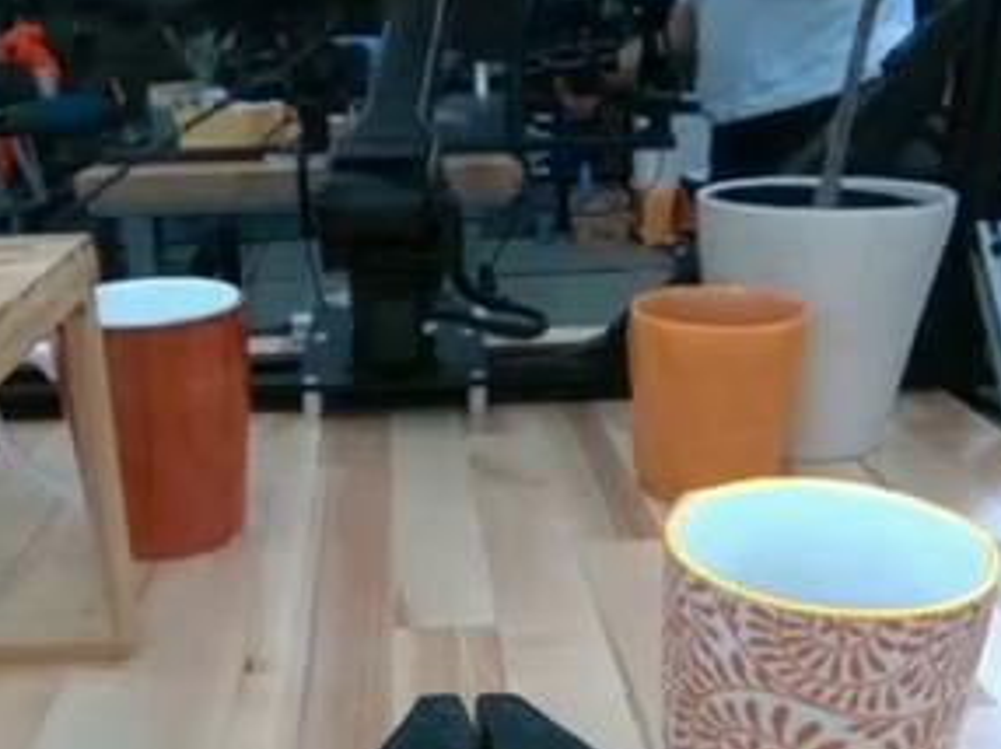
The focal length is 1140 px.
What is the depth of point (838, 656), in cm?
29.4
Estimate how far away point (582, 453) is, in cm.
72.3
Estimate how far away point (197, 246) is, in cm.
329.2
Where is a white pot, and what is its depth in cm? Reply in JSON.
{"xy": [848, 257], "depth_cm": 62.5}
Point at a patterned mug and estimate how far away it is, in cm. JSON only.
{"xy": [831, 579], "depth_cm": 35.0}
